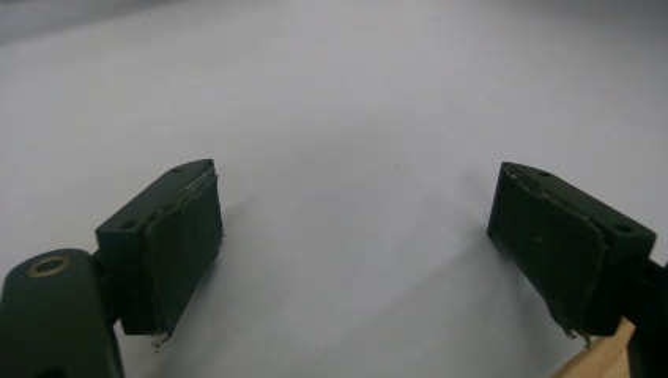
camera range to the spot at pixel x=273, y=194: 11.0 centimetres
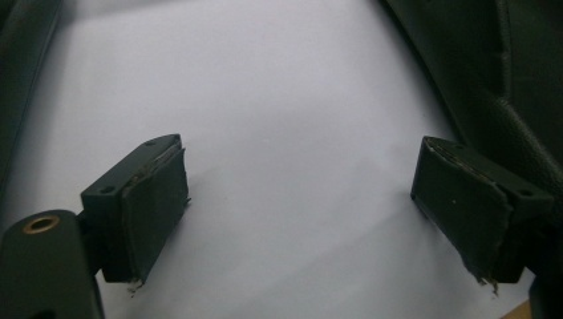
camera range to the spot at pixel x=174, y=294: 8.4 centimetres
